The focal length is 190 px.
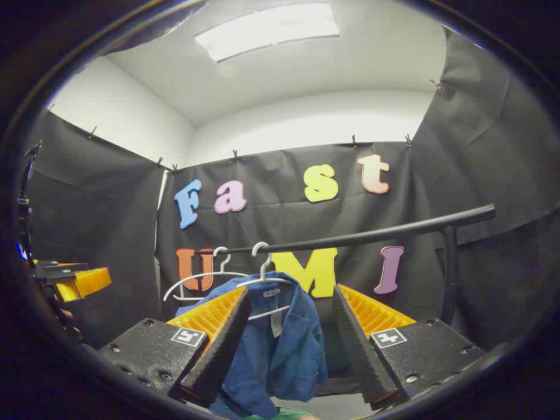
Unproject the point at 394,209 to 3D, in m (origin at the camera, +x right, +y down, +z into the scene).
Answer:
(0.628, -0.009, 0.895)

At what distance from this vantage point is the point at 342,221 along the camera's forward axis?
37.10 inches

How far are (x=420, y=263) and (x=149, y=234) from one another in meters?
1.56

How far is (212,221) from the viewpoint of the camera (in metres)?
1.06

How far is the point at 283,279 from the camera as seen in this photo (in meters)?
0.42

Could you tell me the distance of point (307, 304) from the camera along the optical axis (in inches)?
17.27

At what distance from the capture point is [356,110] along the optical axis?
1515 millimetres

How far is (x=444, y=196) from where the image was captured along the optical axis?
66.0 centimetres

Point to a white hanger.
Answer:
(262, 279)

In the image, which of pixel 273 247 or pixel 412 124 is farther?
pixel 412 124

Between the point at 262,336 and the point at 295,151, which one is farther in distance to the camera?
the point at 295,151

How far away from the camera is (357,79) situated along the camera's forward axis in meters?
1.56

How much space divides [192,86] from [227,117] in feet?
2.42

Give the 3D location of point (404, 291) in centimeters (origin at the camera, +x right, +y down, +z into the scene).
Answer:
(66.5, 50.1, 75.0)

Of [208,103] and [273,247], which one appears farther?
[208,103]

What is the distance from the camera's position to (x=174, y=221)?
1.12 metres

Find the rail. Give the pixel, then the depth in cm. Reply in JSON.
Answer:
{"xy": [361, 237], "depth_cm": 22.9}

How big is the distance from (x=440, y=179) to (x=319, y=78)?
189.0 centimetres

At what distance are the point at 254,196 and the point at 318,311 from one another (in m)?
0.82
